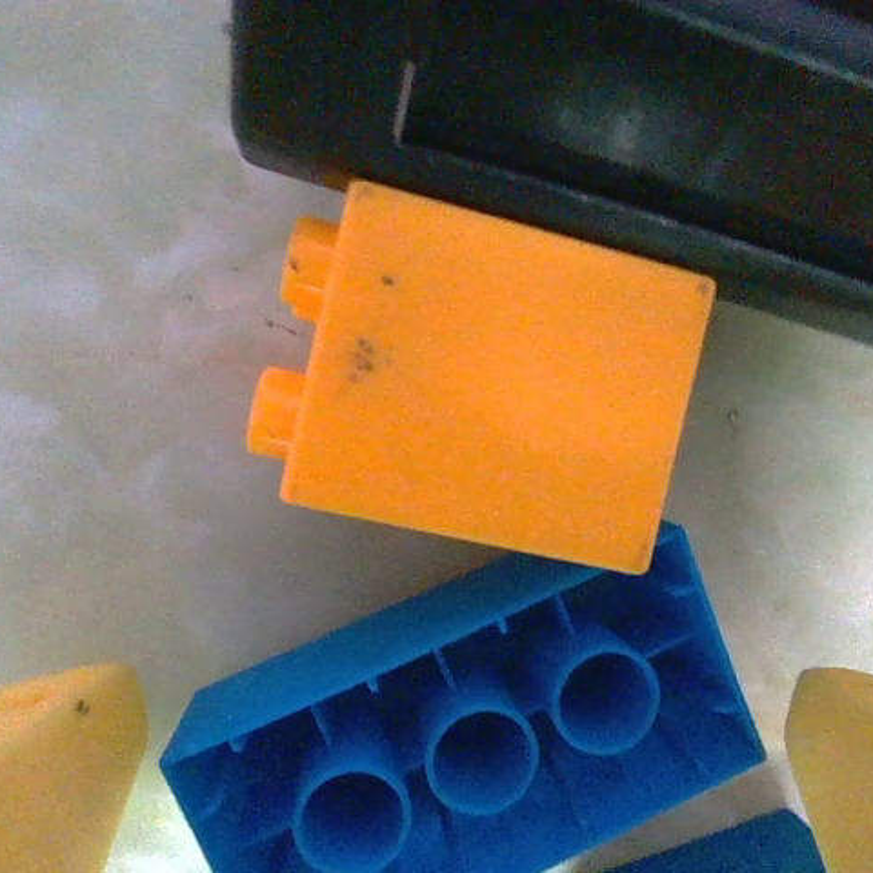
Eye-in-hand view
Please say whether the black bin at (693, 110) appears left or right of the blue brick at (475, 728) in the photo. right
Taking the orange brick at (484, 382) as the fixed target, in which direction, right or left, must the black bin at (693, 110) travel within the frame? left
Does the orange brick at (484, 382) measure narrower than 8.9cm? yes
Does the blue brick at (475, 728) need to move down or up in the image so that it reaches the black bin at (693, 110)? up
